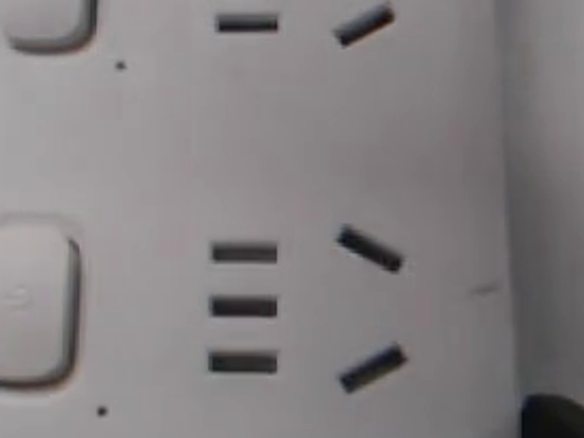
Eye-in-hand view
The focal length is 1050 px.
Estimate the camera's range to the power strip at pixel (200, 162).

approximately 12 centimeters

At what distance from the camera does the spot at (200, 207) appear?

approximately 12 centimeters

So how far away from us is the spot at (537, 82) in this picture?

approximately 16 centimeters

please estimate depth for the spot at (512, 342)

approximately 11 centimeters

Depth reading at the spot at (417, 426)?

approximately 11 centimeters

